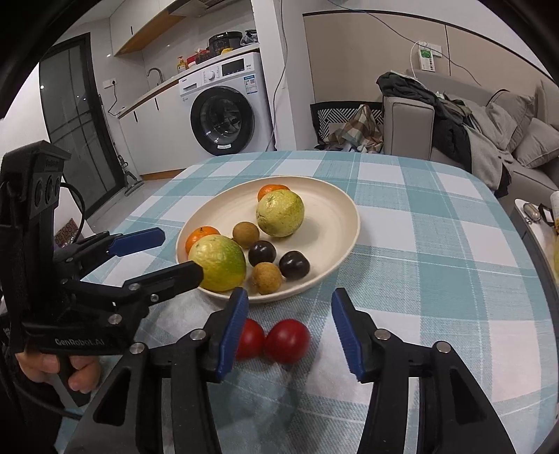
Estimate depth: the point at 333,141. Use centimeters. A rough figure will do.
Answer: 147cm
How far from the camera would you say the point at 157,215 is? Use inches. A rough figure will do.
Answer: 13in
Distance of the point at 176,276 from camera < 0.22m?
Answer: Yes
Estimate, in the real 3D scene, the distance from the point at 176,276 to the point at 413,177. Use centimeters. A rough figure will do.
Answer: 36cm
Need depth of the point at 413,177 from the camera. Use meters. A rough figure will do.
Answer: 0.31m
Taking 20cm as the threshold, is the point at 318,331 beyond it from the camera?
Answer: No
